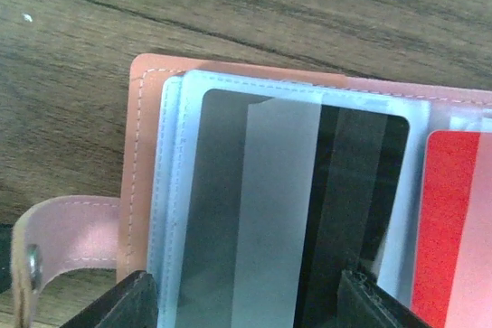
Which half of the photo, left or right, would you crop off to keep the red-and-white card @ (471, 229)?
[A] right
[B] left
-> B
If the camera pans right, does the red-and-white card @ (471, 229) leave the frame later or earlier than whatever is at the centre right now?
[A] earlier
[B] later
-> B
Would the dark card @ (353, 185) be in the half of this photo touching the neighbouring image if the neighbour went on the right?
[A] yes
[B] no
-> A
